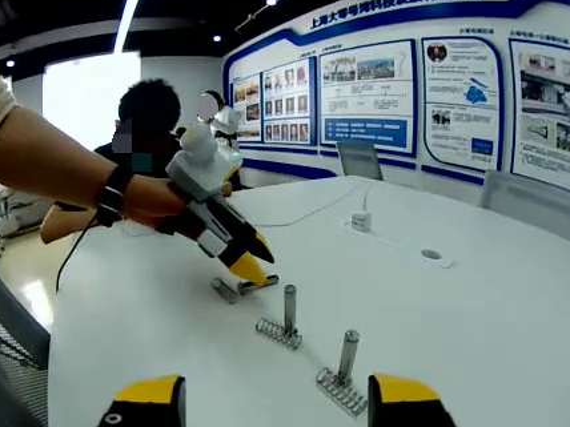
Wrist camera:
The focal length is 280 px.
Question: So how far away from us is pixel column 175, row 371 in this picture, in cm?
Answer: I'd say 21.6 cm.

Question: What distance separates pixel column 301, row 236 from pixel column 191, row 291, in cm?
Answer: My estimate is 26.2 cm.

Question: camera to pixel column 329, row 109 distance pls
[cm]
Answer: Depth: 283.9 cm.

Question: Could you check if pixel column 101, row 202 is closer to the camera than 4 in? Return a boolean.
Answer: false

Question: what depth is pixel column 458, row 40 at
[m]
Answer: Pixel column 458, row 40 sits about 1.543 m away.

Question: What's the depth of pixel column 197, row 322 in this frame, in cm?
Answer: The depth is 29.2 cm.

